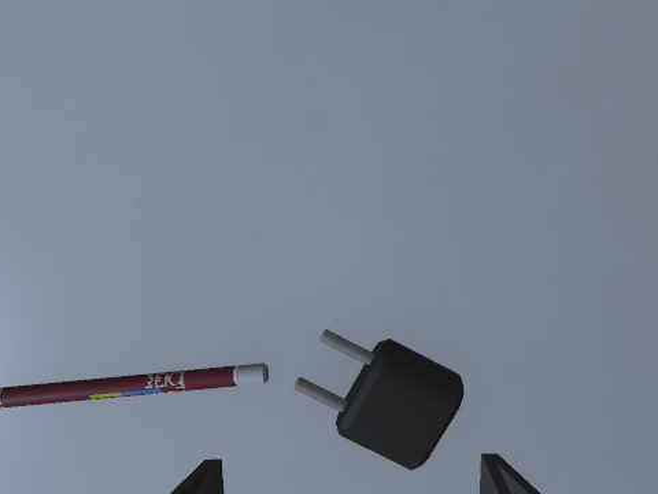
Question: Give me the depth of the plug @ [392, 401].
Answer: ~182mm.

Question: How far off is the pen @ [115, 387] from whoever took this picture?
Answer: ~200mm.

Question: How far off is the pen @ [115, 387] from the plug @ [392, 401]?
Answer: ~94mm.

